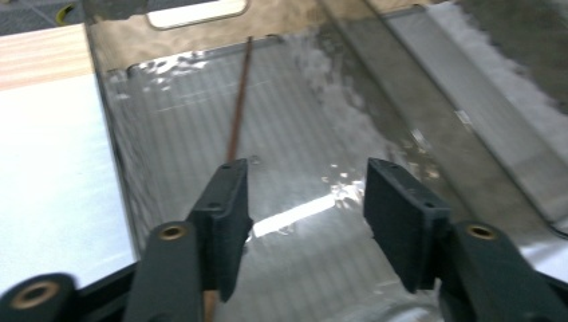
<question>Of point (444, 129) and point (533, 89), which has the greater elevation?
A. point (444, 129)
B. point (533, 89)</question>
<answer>A</answer>
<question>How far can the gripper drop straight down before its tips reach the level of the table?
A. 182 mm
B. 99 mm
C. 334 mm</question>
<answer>B</answer>
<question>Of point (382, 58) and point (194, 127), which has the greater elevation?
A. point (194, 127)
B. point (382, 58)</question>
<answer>B</answer>
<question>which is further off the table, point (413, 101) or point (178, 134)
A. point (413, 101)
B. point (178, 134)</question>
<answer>A</answer>
